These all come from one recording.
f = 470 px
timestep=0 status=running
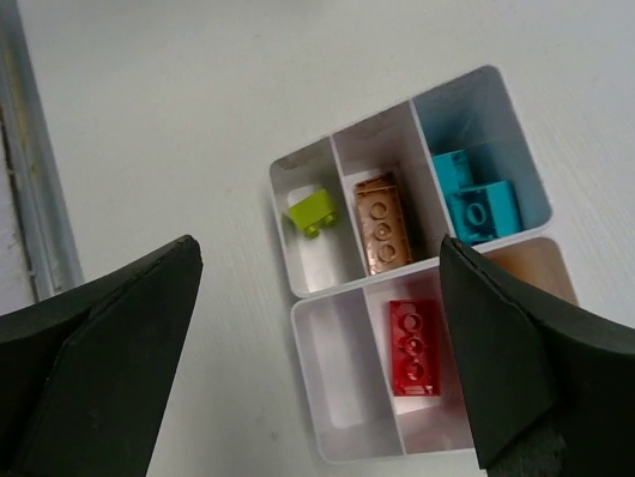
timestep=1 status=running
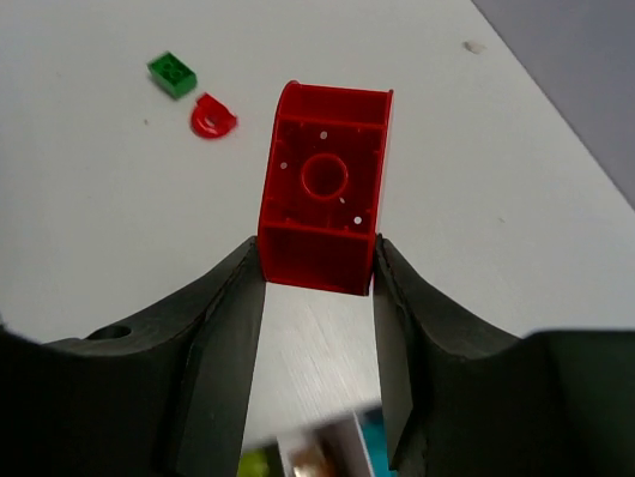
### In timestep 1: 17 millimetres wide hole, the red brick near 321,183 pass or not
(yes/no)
No

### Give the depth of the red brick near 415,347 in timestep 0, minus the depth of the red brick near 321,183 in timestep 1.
191 millimetres

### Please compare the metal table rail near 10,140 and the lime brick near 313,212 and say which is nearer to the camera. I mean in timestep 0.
The lime brick

